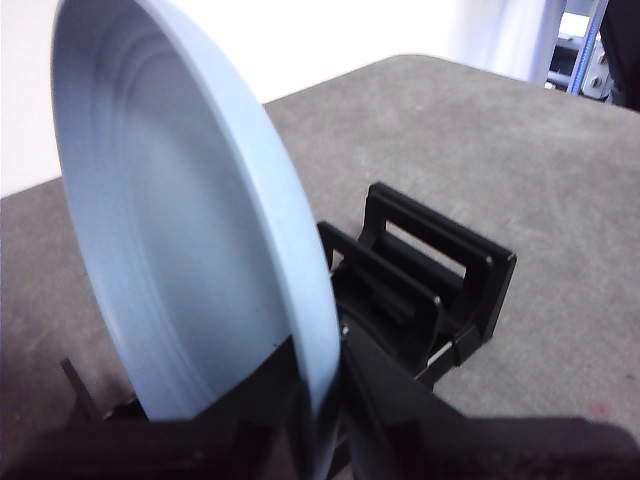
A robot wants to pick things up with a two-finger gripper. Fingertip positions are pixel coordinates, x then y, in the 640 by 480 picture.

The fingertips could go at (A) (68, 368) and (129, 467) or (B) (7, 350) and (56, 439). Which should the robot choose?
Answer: A

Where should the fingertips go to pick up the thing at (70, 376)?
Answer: [[66, 432], [120, 397]]

